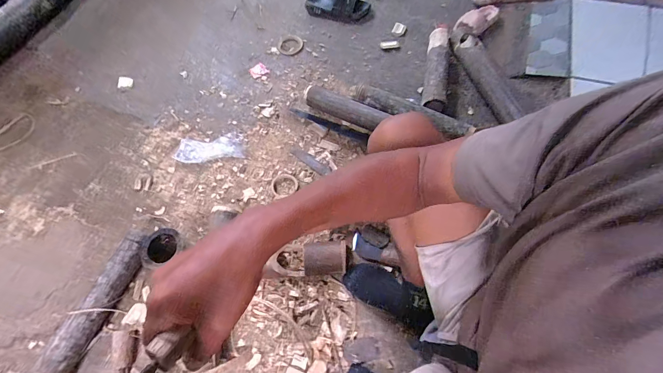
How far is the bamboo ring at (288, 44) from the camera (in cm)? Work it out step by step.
Opposite edges: (277, 45), (303, 45)
True span: about 9.8 cm
Span in pixels = 303 - 277 = 26 px
Focal length: about 310 px
Depth = focal length * true span / span in pixels = 310 * 9.8 / 26 = 116.8 cm
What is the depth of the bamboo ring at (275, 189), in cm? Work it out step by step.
Opposite edges: (271, 192), (297, 179)
True span: about 8.3 cm
Span in pixels = sqrt((297 - 271)^2 + (192 - 179)^2) = 29 px
Depth = focal length * true span / span in pixels = 310 * 8.3 / 29 = 88.7 cm
